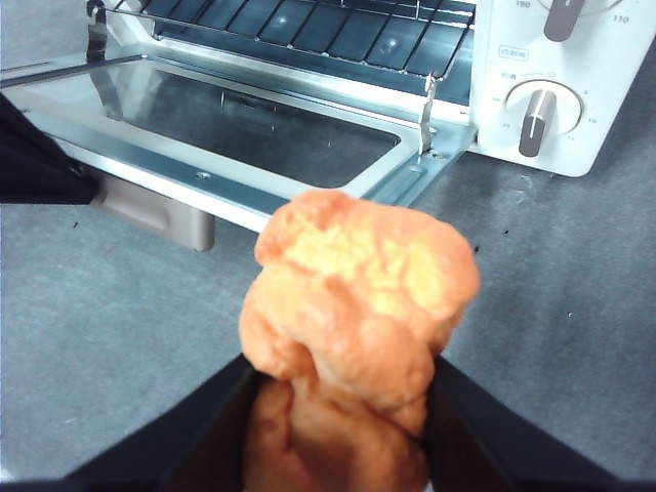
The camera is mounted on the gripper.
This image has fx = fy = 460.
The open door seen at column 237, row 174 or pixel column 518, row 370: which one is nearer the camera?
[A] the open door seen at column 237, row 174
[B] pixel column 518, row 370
A
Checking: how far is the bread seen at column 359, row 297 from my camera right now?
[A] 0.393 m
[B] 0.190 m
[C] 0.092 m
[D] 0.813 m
C
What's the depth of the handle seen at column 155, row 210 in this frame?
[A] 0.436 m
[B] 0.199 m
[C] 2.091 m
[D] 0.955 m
B
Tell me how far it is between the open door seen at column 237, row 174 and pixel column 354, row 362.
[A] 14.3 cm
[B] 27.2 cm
A
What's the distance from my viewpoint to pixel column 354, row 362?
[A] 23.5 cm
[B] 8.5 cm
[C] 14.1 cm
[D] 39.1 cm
B
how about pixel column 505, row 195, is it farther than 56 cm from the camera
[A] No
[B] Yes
A
